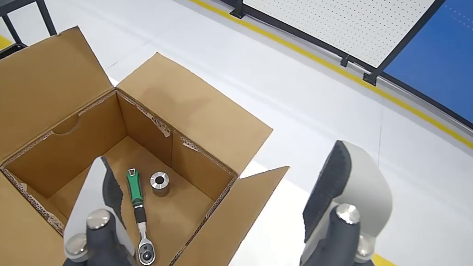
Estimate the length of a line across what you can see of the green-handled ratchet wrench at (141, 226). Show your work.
Physical size ≈ 19.3 cm
Opposite edges: (131, 168), (148, 265)
Size in the image = √((148 - 131)² + (265 - 168)²) = 98 px
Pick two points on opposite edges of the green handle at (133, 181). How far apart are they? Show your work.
Physical size ≈ 7.6 cm
Opposite edges: (131, 168), (137, 202)
Size in the image = √((137 - 131)² + (202 - 168)²) = 35 px
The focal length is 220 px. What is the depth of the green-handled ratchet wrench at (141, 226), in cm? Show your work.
Depth = focal length × physical size / size in the image = 220 × 19.3 / 98 = 43.3 cm
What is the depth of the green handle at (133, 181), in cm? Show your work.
Depth = focal length × physical size / size in the image = 220 × 7.6 / 35 = 47.8 cm
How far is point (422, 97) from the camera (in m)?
2.057
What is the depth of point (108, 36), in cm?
168.9
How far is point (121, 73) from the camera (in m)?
1.511
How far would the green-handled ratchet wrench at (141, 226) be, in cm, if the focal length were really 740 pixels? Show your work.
Depth = focal length × physical size / size in the image = 740 × 19.3 / 98 = 145.7 cm
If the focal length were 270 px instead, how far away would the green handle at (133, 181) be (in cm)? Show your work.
Depth = focal length × physical size / size in the image = 270 × 7.6 / 35 = 58.6 cm
